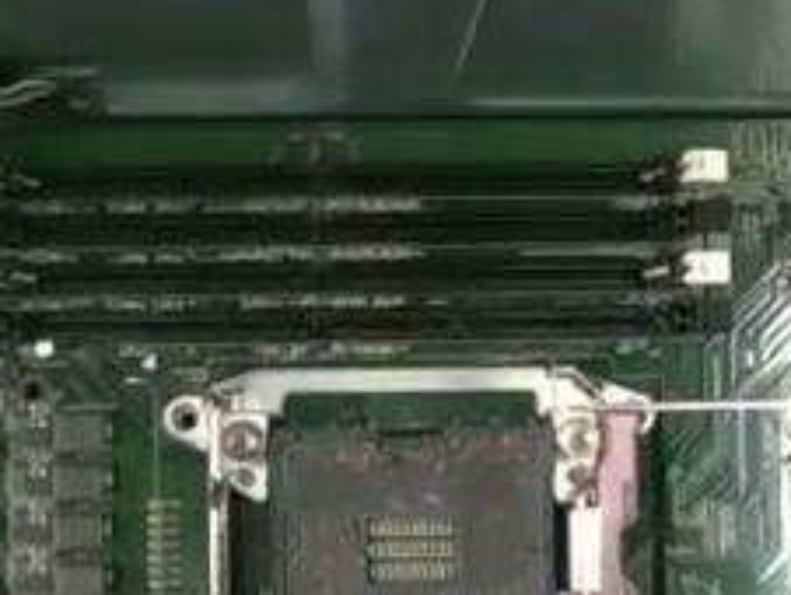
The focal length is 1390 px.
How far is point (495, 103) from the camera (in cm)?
29.2
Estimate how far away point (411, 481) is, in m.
0.291
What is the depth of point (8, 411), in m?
0.293
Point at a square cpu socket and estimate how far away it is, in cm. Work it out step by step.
Pixel: (414, 540)
Opposite edges: (273, 553), (553, 549)
Apparent size = √((553 - 273)² + (553 - 549)²) = 280 px
Real size ≈ 5.8 cm
Distance from the camera = focal length × real size / apparent size = 1390 × 5.8 / 280 = 28.8 cm
